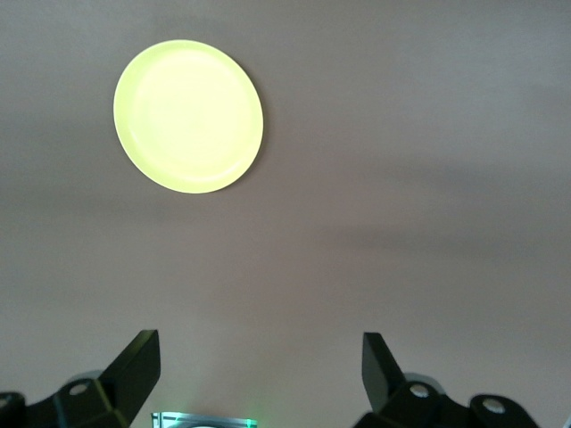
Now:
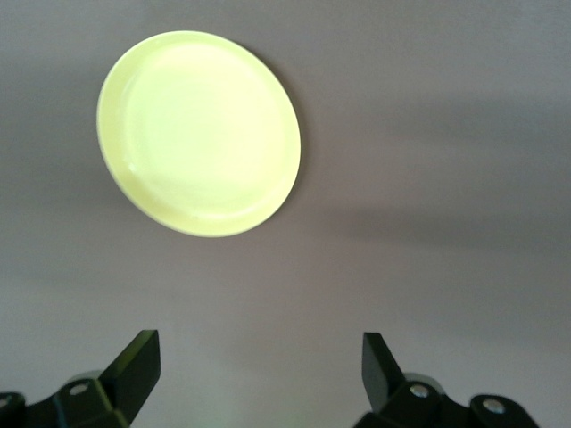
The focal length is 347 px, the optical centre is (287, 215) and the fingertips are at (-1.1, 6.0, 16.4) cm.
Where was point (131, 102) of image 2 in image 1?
[139, 90]
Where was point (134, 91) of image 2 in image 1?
[142, 82]
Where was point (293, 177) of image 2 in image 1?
[254, 154]
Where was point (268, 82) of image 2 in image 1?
[243, 82]
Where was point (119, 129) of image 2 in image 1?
[128, 109]
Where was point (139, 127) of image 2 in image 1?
[143, 108]
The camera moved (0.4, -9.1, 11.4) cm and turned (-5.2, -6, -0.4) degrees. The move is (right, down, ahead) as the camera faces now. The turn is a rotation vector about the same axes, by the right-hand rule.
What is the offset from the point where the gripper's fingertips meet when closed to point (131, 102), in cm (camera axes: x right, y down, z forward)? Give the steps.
In image 1: (139, 90)
Lens distortion: small
Corrected for the turn = (139, 90) rotated by (5.2, 6, 0.4) degrees = (177, 58)
Shift in x = 177 - 131 = 46 px
Pixels from centre = 177 - 287 = -110 px
Depth = (focal length × move right - pixels from centre × move ahead) / shift = (347 × 0.4 - (-110) × 11.4) / 46 = (138.8 - (-1254)) / 46 = 1392.8 / 46 = 30.3 cm
Right of the camera ≈ -13.8 cm
Down from the camera ≈ -10.0 cm
From the fingertips = (right, down, depth) - fingertips = (-13.8, -10.0, 30.3) - (-1.1, 6.0, 16.4) = (-12.7, -16.0, 13.9) cm
Between the fingers? no
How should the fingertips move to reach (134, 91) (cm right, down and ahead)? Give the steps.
In image 1: (142, 82)
Lens distortion: small
Corrected for the turn = (142, 82) rotated by (5.2, 6, 0.4) degrees = (179, 49)
Shift in x = 179 - 134 = 45 px
Pixels from centre = 179 - 287 = -108 px
Depth = (focal length × move right - pixels from centre × move ahead) / shift = (347 × 0.4 - (-108) × 11.4) / 45 = (138.8 - (-1231.2)) / 45 = 1370 / 45 = 30.4 cm
Right of the camera ≈ -13.6 cm
Down from the camera ≈ -11.0 cm
From the fingertips = (right, down, depth) - fingertips = (-13.6, -11.0, 30.4) - (-1.1, 6.0, 16.4) = (-12.5, -17.0, 14.0) cm
Between the fingers? no
